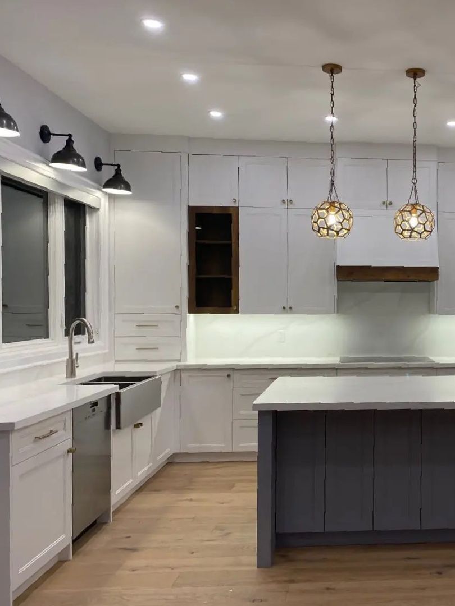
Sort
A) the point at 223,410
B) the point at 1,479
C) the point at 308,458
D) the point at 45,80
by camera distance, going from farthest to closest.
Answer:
the point at 223,410, the point at 45,80, the point at 308,458, the point at 1,479

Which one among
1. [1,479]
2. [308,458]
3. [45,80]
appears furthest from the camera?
[45,80]

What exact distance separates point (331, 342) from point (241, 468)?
1615 mm

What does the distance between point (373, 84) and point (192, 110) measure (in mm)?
1372

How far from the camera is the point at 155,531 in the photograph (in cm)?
331

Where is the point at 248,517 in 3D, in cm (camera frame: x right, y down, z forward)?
(13, 137, 353)

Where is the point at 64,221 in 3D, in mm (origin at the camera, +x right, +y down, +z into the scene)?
(-1292, -645, 4387)

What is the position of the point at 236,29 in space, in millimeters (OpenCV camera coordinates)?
(47, -1474, 2973)

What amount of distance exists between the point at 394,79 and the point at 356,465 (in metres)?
2.47

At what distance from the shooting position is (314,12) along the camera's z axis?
9.13 ft

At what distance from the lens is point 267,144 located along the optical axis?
5090mm

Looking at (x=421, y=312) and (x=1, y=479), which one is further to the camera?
(x=421, y=312)

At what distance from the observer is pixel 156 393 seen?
4.27 metres

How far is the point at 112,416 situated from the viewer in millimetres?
3438

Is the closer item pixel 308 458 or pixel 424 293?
pixel 308 458

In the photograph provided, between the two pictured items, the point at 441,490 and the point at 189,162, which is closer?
the point at 441,490

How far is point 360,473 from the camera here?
2996mm

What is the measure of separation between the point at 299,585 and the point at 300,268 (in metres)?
3.01

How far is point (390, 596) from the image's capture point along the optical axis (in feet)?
8.29

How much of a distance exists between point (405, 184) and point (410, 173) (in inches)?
4.6

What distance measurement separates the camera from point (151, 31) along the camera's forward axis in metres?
3.00

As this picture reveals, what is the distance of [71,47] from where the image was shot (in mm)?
3211

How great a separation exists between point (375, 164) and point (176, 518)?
11.7 ft
